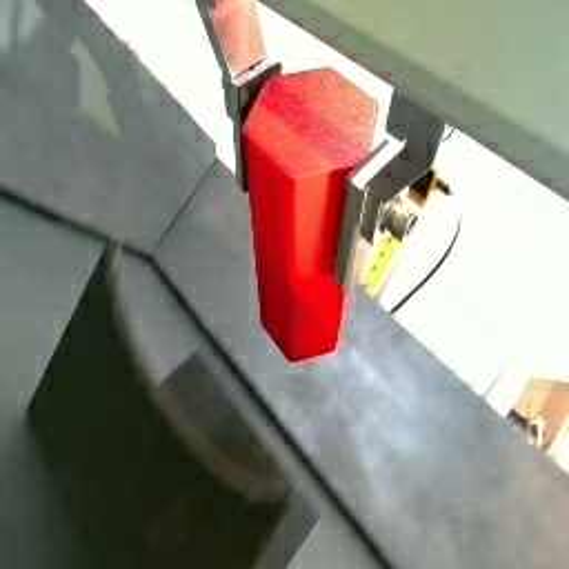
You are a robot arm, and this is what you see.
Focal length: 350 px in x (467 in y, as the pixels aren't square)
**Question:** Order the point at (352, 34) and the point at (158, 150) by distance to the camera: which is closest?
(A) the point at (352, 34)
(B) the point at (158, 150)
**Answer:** (A)

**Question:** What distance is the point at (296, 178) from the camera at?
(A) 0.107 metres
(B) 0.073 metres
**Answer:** (A)

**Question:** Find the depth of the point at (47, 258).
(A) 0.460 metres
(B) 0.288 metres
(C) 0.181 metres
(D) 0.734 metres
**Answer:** (B)

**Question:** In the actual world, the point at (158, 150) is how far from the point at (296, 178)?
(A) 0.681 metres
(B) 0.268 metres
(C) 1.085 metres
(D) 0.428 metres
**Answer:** (D)

